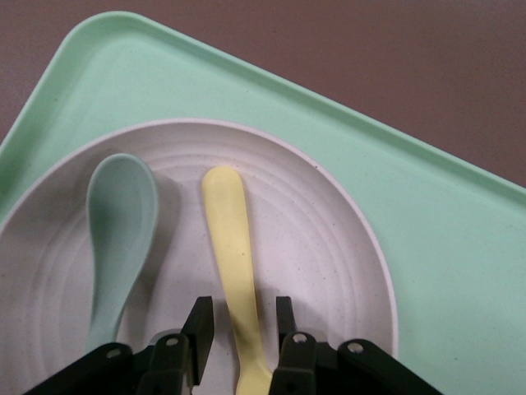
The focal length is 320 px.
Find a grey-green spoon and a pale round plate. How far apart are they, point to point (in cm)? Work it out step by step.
Grey-green spoon: at (123, 197), depth ≈ 15.5 cm
Pale round plate: at (316, 251), depth ≈ 16.9 cm
Difference across the image ≈ 10.1 cm
Depth difference = 16.9 − 15.5 = 1.4 cm
Total distance = √(difference across the image² + depth difference²) = √(10.1² + 1.4²) = 10.2 cm
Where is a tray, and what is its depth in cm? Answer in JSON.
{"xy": [448, 220], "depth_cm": 17.9}
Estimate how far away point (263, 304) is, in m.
0.166
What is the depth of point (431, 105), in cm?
19.0
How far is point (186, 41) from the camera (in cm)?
18.4
